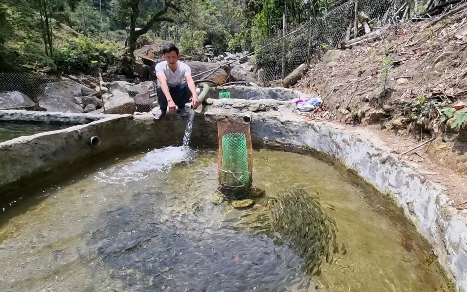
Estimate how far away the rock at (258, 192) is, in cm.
278.9
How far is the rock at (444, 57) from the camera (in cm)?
331.6
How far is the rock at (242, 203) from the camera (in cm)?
260.5
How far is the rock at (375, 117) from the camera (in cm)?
335.9
